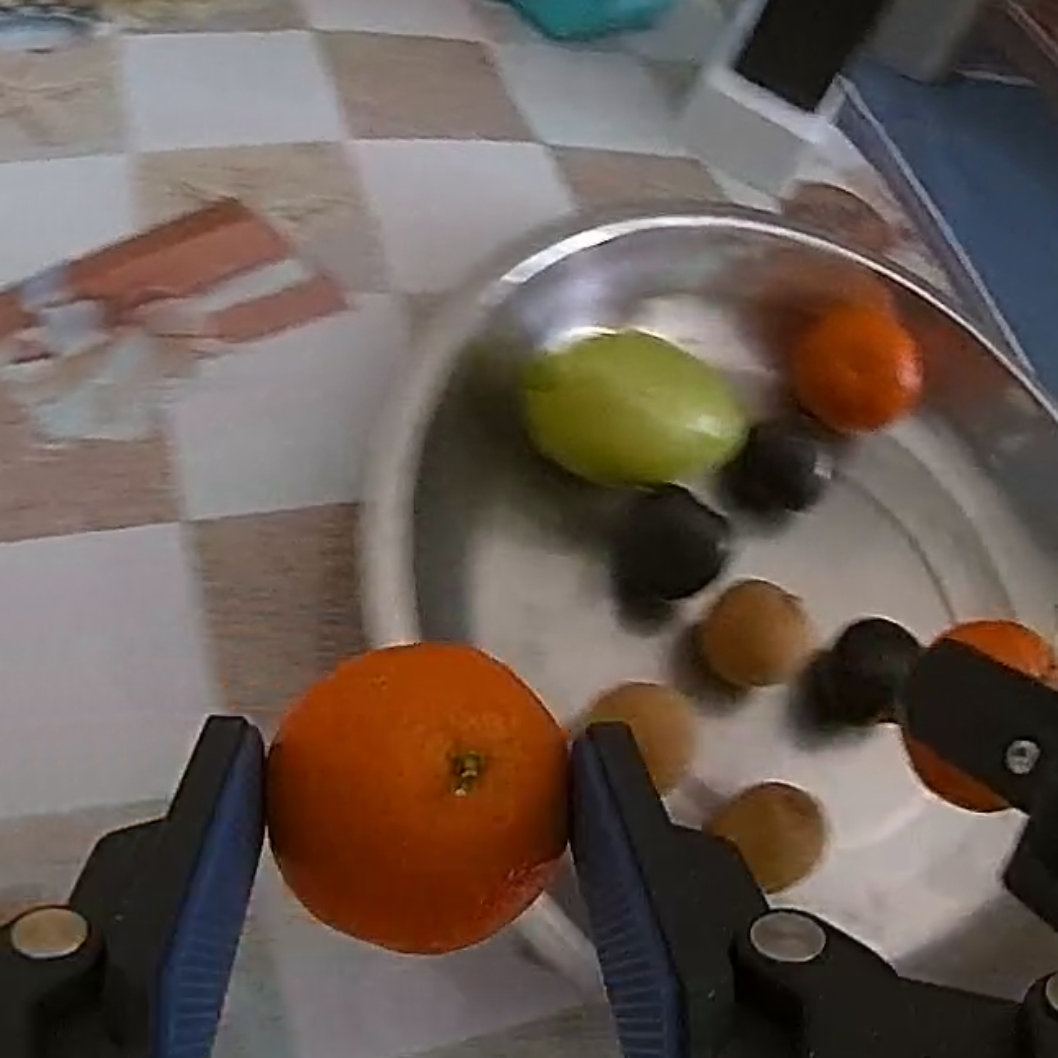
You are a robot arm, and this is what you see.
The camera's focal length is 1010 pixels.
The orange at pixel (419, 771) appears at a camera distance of 11.3 cm.
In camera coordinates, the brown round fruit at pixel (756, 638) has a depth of 21.7 cm.
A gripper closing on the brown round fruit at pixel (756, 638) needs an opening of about 2.6 cm.
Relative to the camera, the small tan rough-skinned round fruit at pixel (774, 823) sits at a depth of 19.2 cm.
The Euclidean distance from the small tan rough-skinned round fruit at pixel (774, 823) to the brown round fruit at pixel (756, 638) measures 4.4 cm.
